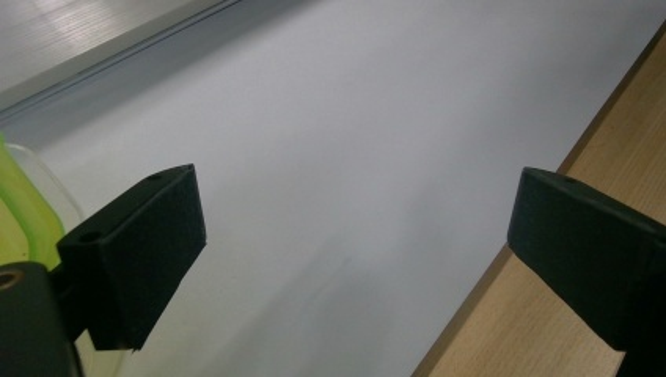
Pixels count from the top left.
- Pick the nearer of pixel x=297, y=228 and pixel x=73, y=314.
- Pixel x=73, y=314
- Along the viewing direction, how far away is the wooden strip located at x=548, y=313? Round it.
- 14 cm
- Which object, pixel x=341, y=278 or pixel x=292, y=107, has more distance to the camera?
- Pixel x=292, y=107
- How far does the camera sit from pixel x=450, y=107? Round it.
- 20 cm
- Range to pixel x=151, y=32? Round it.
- 23 cm
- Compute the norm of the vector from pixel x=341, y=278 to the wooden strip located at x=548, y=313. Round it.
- 9 cm
